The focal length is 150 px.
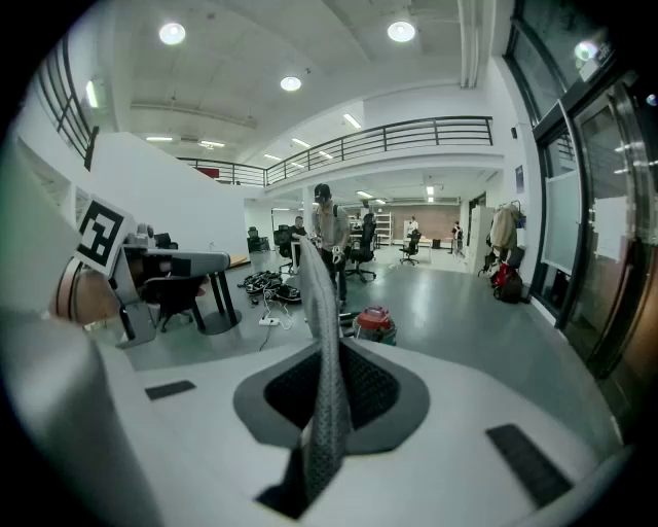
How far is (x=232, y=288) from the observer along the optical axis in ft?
8.501

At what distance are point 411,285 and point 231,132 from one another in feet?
30.441

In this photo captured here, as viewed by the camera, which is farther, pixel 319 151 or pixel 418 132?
pixel 319 151

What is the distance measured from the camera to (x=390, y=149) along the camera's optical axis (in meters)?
3.431

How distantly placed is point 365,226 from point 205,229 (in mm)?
3718

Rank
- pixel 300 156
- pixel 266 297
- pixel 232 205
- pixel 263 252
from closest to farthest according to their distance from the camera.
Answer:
pixel 266 297 < pixel 232 205 < pixel 300 156 < pixel 263 252

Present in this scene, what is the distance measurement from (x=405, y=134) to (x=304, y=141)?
577.5cm

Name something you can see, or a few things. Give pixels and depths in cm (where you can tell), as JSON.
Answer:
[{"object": "canister", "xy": [374, 323], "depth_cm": 97.6}, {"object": "bag", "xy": [324, 341]}]

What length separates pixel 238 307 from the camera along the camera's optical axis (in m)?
1.965

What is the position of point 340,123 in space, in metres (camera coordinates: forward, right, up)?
(5.400, 0.242, 6.033)

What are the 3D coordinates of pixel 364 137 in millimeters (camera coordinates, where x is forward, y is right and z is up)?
(3664, 829, 3529)

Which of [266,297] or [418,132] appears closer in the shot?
[266,297]

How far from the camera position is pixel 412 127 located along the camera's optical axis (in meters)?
2.947

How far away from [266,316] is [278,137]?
719.8cm

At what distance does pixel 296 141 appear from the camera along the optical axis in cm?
670.8

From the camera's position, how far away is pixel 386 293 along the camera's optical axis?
2325 mm

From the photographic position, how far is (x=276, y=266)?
4206mm

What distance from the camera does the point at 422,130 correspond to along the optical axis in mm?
2865
